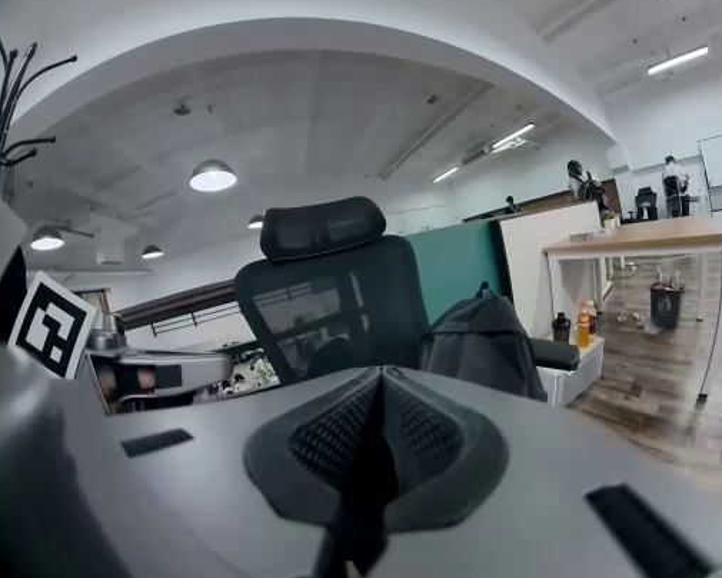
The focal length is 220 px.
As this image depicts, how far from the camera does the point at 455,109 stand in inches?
116.72

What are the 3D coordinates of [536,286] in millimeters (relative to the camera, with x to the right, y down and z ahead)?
(939, 11, 948)

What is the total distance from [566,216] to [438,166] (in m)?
5.421

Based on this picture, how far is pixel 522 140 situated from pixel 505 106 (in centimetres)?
103.3

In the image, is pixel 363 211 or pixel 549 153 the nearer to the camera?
pixel 363 211

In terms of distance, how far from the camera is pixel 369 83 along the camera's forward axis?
2.339m

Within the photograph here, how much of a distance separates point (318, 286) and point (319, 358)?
17.5 centimetres

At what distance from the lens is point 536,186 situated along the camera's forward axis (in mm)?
3763

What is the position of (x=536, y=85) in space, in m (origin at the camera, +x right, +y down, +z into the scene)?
(1.549, -1.793, 1.042)

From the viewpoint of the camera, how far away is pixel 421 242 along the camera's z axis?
0.790 metres

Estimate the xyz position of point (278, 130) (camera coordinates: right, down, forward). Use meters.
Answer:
(-1.477, -2.630, 3.011)

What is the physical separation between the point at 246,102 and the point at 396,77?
2.182m

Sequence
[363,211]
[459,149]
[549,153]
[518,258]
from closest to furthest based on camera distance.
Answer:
[363,211]
[518,258]
[549,153]
[459,149]

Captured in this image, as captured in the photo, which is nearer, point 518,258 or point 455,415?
point 455,415

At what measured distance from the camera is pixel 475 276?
2.892 feet

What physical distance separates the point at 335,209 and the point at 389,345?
0.418 meters

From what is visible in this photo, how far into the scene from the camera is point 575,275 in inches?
40.17

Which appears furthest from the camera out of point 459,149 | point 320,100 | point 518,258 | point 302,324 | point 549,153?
point 459,149

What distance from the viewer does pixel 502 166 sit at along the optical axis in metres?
4.307

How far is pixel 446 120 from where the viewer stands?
3.301 metres

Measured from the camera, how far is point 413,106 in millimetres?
2936

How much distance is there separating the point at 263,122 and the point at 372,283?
3.677m

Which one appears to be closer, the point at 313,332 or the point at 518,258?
the point at 313,332
